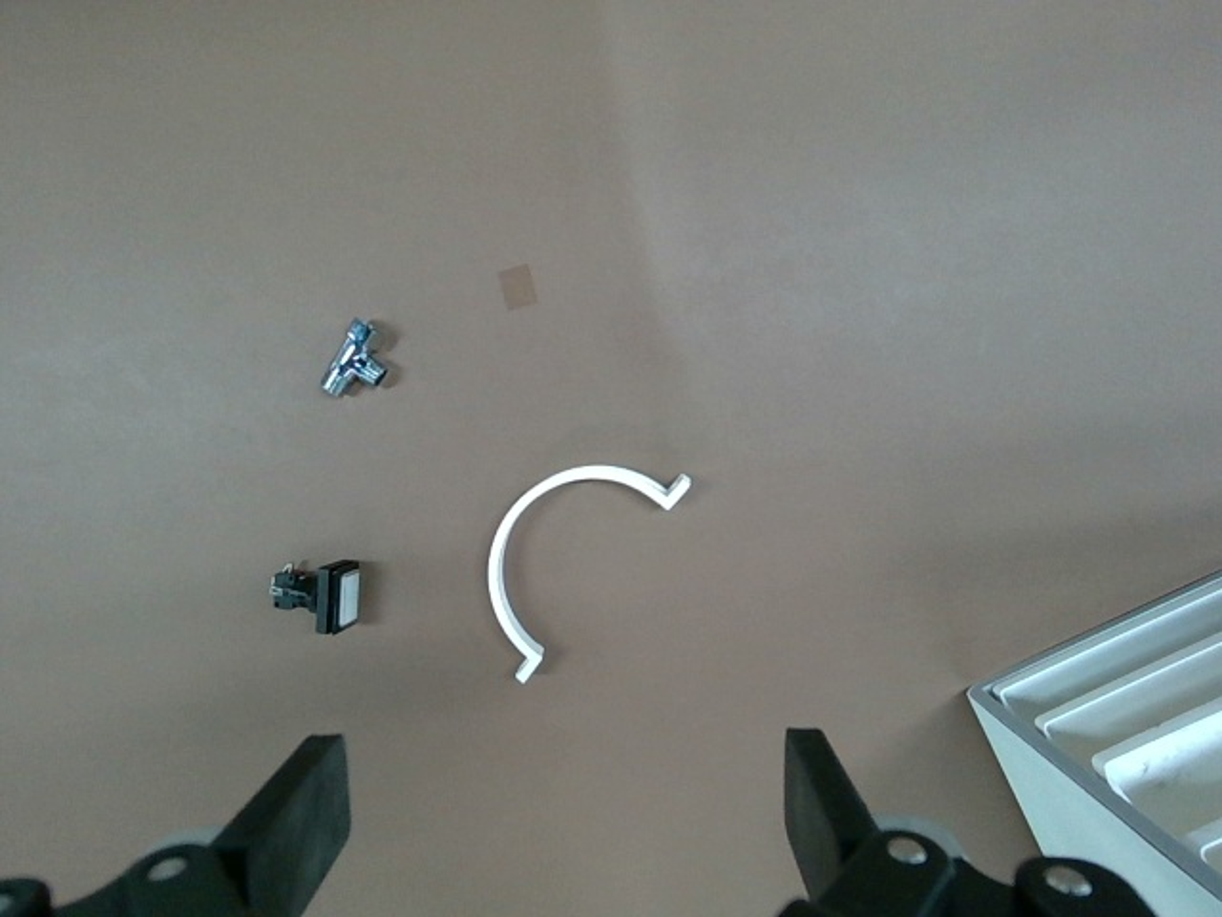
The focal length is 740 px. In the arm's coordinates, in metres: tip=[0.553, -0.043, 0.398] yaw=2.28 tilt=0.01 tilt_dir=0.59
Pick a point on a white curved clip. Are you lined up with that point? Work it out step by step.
White curved clip: at (592, 472)
Going straight down, the gripper lands at: (605, 495)
Gap right in the image ~ -0.009 m
Gap up in the image ~ 0.018 m
Image right, in the arm's axes = (cos(yaw), sin(yaw)) = (cos(2.28), sin(2.28)) = (-0.651, 0.759)
Image up, in the arm's axes = (-sin(yaw), cos(yaw)) = (-0.759, -0.651)
Move = gap right * image right + gap up * image up = -0.009 * (-0.651, 0.759) + 0.018 * (-0.759, -0.651) = (-0.008, -0.019) m
Goal = tip + move = (0.553, -0.043) + (-0.008, -0.019) = (0.545, -0.062) m
Length of the move = sqrt((-0.008)**2 + (-0.019)**2) = 0.021 m
Lined up (within 0.02 m)? 0.021 >= 0.02, so no
